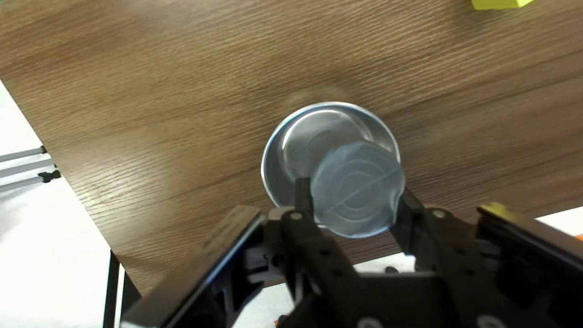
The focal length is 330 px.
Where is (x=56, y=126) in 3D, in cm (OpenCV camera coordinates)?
(-23.5, -3.8, 33.2)

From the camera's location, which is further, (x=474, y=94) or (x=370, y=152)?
(x=474, y=94)

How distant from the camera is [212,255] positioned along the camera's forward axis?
0.102 meters

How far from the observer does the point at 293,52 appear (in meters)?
0.300

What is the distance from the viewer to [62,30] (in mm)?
299

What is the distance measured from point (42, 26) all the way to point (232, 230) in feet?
1.016

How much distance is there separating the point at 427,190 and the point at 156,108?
283 mm

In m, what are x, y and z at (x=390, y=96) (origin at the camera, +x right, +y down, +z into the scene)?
(0.091, -0.064, 0.312)

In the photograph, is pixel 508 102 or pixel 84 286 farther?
pixel 84 286

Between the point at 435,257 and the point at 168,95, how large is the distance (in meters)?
0.284

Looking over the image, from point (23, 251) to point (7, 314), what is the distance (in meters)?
0.348

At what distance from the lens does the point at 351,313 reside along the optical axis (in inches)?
2.85

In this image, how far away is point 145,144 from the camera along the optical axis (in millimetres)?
334

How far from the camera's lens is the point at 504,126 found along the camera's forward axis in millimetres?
320

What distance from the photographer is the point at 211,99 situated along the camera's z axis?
1.037 ft

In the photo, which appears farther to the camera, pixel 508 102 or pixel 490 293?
pixel 508 102

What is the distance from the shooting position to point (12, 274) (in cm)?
131.9
